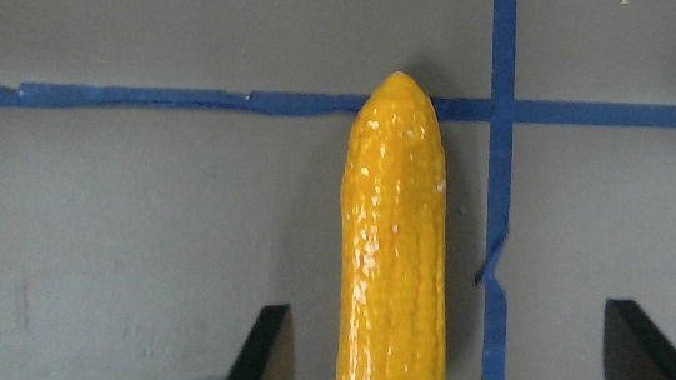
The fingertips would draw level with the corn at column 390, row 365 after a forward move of 3.9 cm.
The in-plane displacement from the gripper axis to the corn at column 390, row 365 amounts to 1.7 cm to the left and 3.3 cm down.
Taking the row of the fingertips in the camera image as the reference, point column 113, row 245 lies above it.
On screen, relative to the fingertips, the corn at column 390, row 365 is lower.
